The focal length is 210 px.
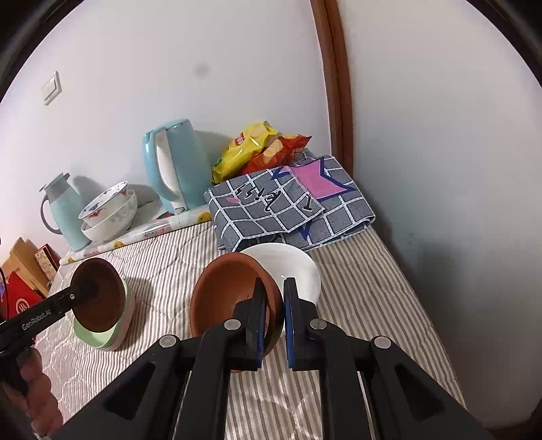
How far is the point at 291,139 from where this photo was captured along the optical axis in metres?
0.40

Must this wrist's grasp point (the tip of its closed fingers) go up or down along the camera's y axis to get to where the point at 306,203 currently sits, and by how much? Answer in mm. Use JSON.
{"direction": "up", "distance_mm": 81}

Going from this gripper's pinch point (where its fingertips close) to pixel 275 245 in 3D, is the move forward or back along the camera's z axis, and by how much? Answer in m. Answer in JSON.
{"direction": "forward", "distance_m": 0.138}

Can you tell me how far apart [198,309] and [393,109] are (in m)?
0.45

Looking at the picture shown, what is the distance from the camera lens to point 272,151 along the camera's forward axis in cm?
37.9

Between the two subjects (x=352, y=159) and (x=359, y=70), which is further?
(x=352, y=159)

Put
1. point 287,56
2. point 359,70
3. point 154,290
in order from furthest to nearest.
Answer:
point 287,56 > point 359,70 > point 154,290

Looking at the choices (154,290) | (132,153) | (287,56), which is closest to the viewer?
(154,290)

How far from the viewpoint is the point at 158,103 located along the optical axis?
400 millimetres

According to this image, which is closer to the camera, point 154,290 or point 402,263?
point 154,290

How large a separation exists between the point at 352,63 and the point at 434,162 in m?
0.31

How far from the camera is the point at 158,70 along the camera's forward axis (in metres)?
0.34

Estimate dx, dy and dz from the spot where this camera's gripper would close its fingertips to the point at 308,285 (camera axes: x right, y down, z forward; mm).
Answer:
(37, 26, 98)

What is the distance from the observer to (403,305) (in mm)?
228

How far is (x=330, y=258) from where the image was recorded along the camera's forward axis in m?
0.31

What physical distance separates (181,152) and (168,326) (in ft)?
1.08

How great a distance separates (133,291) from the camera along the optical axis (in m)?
0.31

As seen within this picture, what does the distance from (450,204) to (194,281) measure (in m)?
0.44

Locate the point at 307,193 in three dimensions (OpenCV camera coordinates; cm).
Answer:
(5.6, -6.4, 35.3)

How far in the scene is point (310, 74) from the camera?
1.424 feet

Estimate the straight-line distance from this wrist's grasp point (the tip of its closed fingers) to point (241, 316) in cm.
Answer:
4.8

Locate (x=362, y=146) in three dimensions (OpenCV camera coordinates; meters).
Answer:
(0.231, -0.223, 0.486)

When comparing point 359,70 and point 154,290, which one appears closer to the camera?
point 154,290

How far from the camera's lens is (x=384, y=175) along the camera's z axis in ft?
1.42

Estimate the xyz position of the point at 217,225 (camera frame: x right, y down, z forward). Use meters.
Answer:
(-0.092, -0.008, 0.327)

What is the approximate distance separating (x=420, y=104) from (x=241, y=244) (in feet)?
1.22

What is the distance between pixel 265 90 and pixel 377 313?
0.54 m
